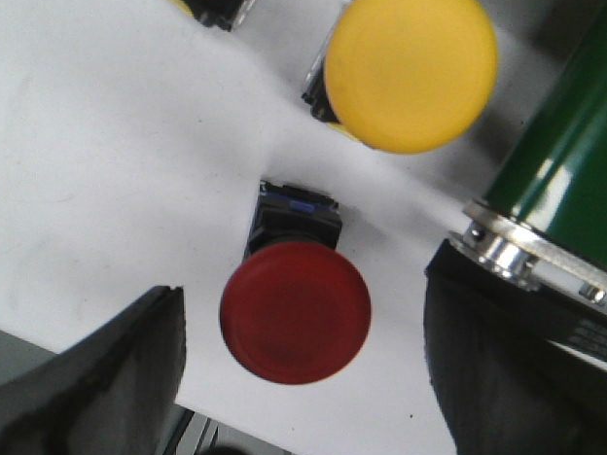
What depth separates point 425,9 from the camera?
0.100 meters

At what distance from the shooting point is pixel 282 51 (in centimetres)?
17.2

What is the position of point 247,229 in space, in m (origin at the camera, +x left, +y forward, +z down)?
(0.022, 0.191, 0.001)

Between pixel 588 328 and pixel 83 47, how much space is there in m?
0.187

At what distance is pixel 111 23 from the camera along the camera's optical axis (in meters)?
0.165

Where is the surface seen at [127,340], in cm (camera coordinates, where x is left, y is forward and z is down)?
(3.2, 8.8, 2.0)

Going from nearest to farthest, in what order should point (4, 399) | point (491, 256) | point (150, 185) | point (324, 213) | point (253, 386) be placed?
point (4, 399)
point (491, 256)
point (324, 213)
point (150, 185)
point (253, 386)

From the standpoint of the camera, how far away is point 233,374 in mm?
211

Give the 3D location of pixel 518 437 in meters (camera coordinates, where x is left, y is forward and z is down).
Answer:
(-0.035, 0.079, 0.034)

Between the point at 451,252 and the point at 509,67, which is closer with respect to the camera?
the point at 451,252

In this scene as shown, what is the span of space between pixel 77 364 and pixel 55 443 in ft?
0.060

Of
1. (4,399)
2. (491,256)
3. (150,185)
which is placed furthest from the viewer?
(150,185)

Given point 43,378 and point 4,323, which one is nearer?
point 43,378

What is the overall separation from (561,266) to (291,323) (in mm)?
71

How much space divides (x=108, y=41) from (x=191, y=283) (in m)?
0.096

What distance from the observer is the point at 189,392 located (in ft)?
0.694

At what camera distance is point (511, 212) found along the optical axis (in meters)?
0.124

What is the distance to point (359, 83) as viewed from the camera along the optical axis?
10.3 cm

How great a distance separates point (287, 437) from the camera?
222mm

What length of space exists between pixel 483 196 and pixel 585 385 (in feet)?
0.224

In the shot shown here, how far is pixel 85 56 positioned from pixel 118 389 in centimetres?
13.2

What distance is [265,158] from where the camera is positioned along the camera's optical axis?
0.183 metres

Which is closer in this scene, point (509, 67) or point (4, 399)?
point (4, 399)
